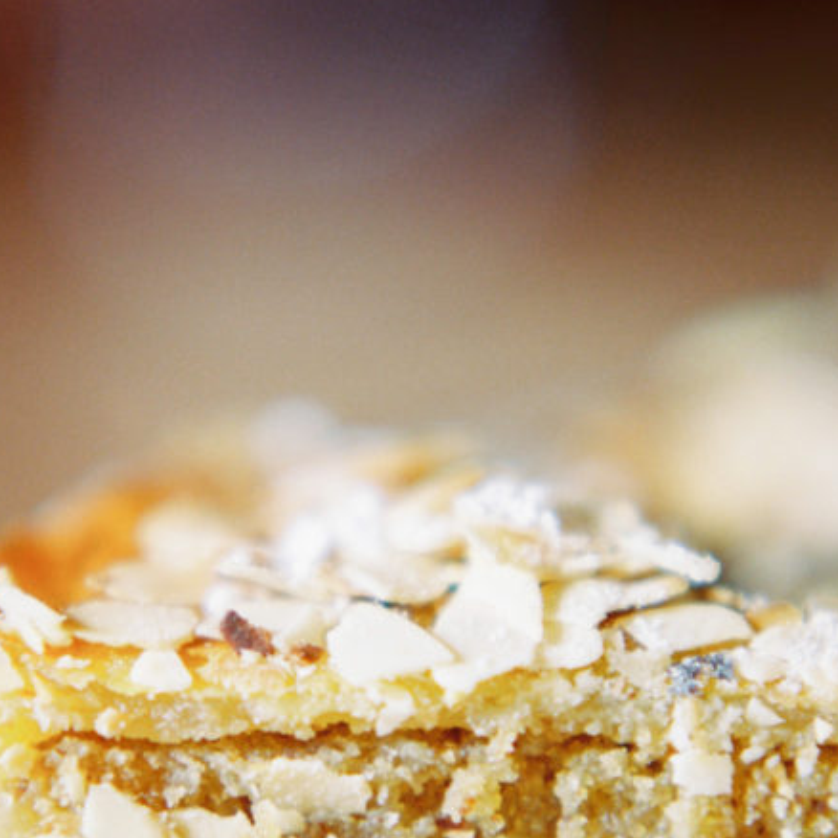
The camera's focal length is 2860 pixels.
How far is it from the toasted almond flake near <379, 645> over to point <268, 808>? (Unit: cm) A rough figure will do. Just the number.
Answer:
2
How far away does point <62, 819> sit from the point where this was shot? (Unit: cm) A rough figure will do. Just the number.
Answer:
25
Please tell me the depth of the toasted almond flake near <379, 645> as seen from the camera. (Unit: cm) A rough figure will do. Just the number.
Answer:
25
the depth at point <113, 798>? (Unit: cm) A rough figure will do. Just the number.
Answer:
25
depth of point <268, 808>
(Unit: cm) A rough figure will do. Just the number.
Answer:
25
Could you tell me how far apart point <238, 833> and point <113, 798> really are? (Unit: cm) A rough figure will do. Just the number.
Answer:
1
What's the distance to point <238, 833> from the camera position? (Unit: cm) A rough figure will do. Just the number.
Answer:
25
